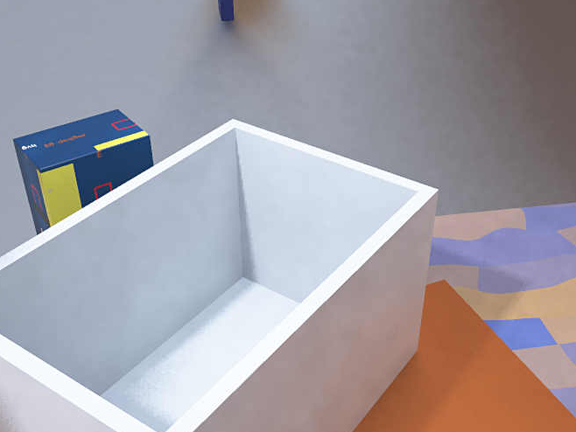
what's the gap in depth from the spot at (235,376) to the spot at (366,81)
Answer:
2.30m
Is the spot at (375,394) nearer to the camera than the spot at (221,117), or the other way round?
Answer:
The spot at (375,394)
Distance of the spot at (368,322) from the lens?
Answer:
0.53m
